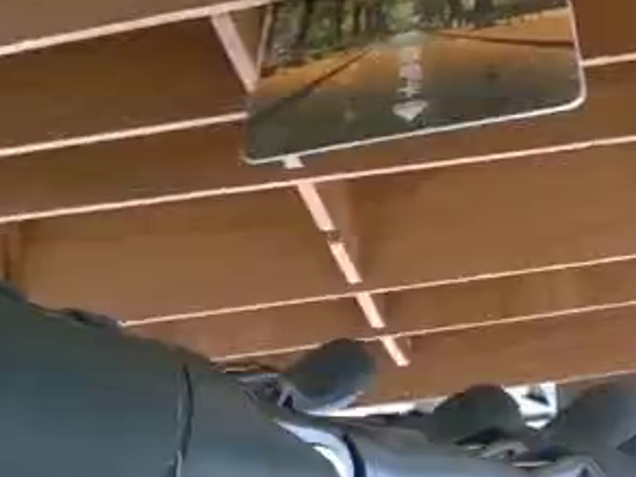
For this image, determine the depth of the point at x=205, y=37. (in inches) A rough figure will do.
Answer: 8
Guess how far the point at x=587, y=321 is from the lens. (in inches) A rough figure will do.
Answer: 11
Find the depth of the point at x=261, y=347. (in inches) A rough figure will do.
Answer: 11
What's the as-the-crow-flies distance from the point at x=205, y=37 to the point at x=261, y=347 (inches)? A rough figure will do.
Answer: 4
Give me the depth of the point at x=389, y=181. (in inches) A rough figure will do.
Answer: 10
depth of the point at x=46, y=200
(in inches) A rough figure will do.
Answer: 9
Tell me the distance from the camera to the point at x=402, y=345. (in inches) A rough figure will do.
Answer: 11
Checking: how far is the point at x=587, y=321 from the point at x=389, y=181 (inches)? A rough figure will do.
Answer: 3
